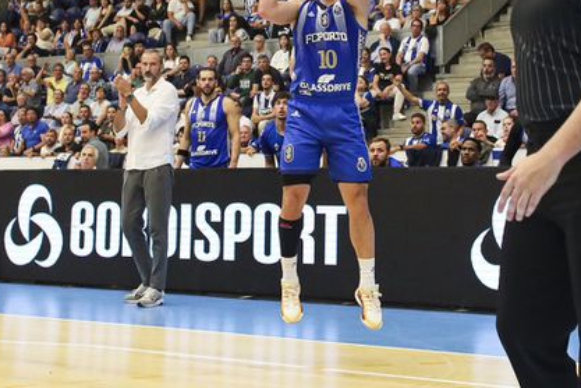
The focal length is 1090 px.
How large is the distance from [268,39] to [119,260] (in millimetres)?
9138

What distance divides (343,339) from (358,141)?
5.12 feet

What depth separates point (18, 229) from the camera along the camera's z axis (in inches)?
491

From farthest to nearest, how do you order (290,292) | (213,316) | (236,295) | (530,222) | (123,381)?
(236,295) > (213,316) > (290,292) > (123,381) > (530,222)

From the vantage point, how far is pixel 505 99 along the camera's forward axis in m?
15.9

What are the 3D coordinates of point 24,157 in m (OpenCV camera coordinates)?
(-4.42, -0.61, 17.72)

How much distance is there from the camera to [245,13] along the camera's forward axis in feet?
75.1

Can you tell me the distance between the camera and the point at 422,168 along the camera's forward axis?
10347 millimetres

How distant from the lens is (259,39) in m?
18.4

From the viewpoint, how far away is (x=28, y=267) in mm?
12433

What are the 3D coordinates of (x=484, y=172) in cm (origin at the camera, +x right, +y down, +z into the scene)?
(170, -20, 991)

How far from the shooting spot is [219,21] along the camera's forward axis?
72.5 ft

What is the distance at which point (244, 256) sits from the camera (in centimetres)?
1112

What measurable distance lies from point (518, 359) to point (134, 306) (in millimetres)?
7227

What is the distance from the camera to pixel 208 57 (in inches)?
787

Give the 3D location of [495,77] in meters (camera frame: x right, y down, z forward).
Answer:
(2.97, -1.71, 16.26)

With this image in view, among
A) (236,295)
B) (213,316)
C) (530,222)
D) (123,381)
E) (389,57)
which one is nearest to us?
(530,222)

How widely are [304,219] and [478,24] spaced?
360 inches

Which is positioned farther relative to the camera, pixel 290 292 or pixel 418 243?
pixel 418 243

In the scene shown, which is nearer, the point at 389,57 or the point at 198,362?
the point at 198,362

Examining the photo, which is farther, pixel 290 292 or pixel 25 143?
pixel 25 143

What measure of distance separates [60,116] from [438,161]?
810cm

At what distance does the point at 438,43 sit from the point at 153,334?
11.3 m
